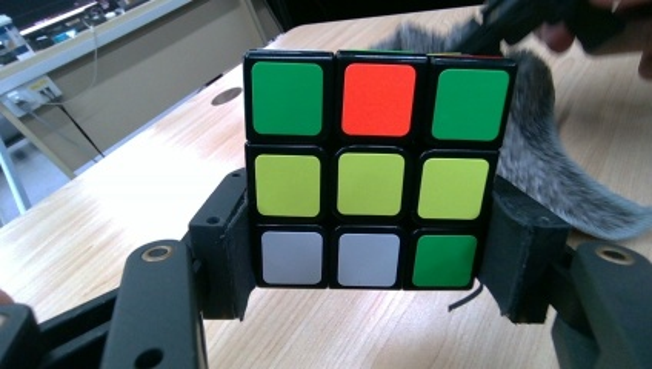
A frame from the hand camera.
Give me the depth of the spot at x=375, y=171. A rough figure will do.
8 centimetres.
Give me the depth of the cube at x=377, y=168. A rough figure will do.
8 centimetres.
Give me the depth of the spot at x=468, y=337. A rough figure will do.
15 centimetres.
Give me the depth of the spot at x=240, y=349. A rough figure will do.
18 centimetres.
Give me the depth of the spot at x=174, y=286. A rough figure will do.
6 centimetres.
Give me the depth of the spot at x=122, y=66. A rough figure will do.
136 centimetres.
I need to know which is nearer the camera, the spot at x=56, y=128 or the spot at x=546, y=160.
The spot at x=546, y=160.
